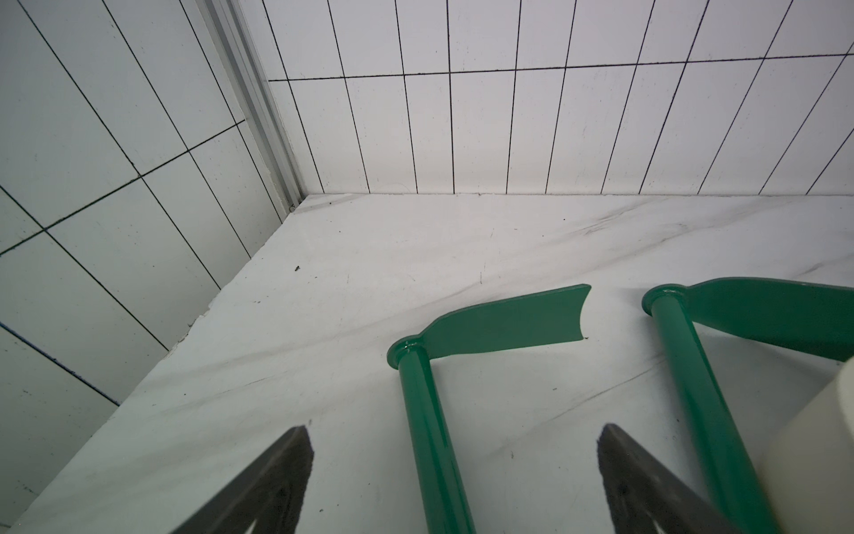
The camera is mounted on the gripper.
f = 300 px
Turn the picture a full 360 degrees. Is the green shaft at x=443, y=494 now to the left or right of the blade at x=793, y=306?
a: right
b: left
b
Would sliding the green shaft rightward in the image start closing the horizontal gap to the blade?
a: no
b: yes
b
